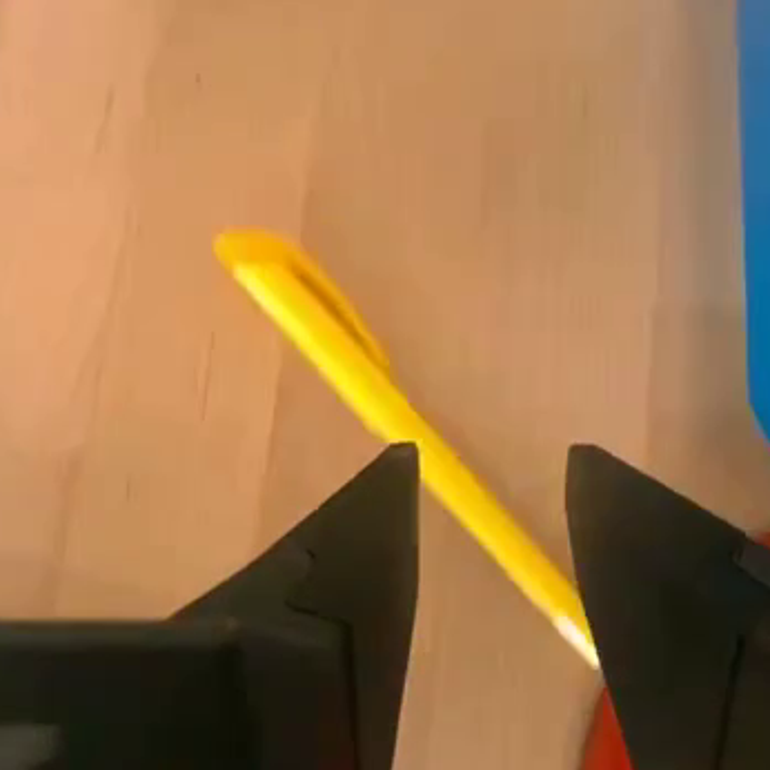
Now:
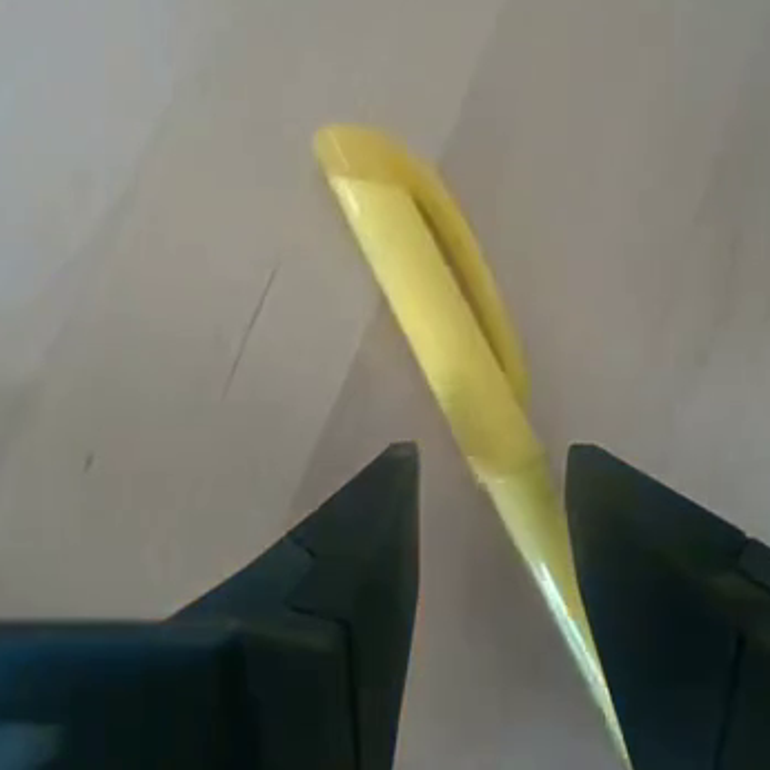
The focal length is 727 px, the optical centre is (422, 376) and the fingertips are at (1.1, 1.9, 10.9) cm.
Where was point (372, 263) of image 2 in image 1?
[280, 323]
